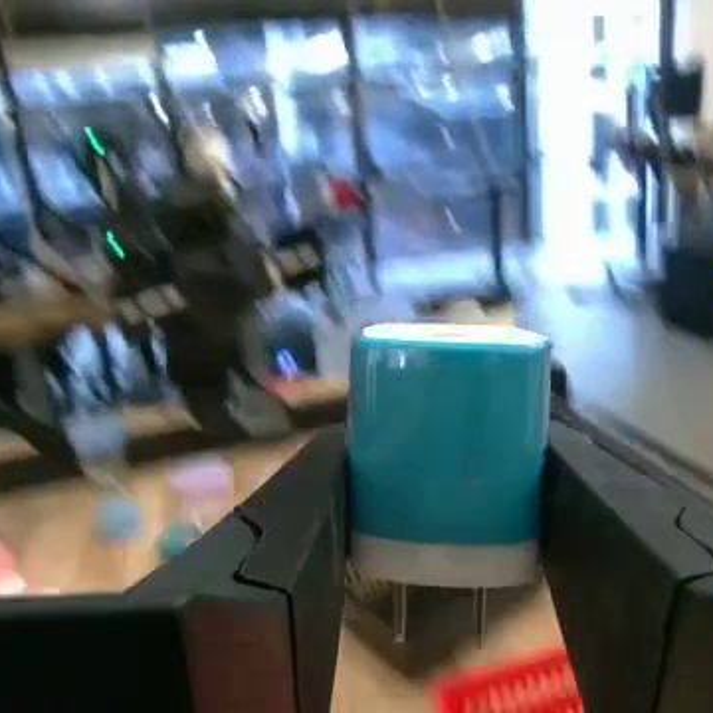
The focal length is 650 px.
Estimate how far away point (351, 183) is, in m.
4.12
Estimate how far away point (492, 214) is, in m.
4.38
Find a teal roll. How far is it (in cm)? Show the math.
Pixel: (450, 460)
Opposite edges: (350, 452), (544, 459)
Apparent size = √((544 − 350)² + (459 − 452)²) = 194 px
True size ≈ 2.7 cm
Depth = focal length × true size ÷ apparent size = 650 × 2.7 ÷ 194 = 9.0 cm
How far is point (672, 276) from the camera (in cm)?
340.8
